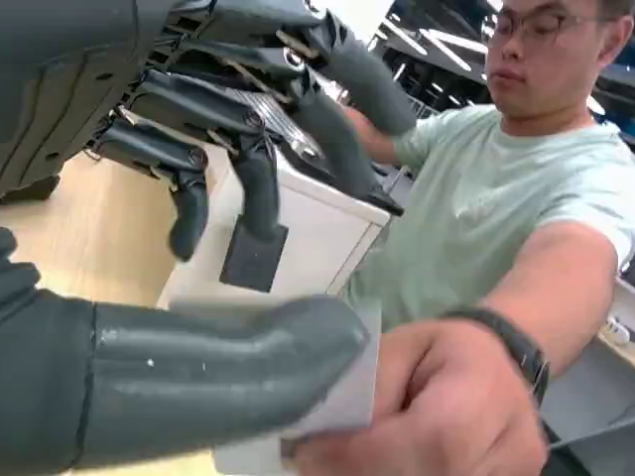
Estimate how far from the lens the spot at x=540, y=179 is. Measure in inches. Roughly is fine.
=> ~23in
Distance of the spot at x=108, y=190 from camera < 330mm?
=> No
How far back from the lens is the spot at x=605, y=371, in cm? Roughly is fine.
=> ~221cm
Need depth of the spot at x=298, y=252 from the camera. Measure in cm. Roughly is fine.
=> ~48cm
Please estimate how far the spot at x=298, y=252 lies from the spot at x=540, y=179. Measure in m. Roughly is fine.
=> ~0.36m
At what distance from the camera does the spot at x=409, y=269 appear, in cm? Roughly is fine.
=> ~74cm
